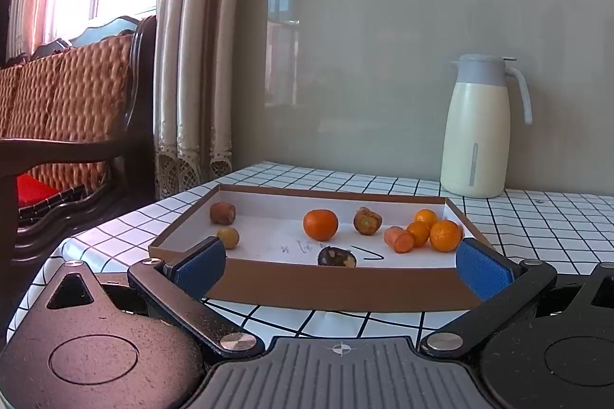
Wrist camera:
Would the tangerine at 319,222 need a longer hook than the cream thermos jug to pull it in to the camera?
no
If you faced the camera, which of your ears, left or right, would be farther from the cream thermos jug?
right
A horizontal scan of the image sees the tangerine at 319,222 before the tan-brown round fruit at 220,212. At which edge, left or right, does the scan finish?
left
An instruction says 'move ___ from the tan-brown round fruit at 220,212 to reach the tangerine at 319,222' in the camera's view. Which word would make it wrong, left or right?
left
